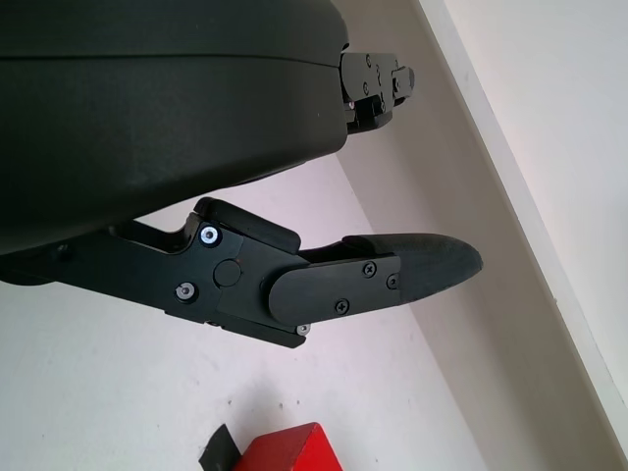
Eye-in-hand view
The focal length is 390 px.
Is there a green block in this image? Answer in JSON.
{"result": false}
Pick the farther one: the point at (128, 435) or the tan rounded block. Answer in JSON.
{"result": null}
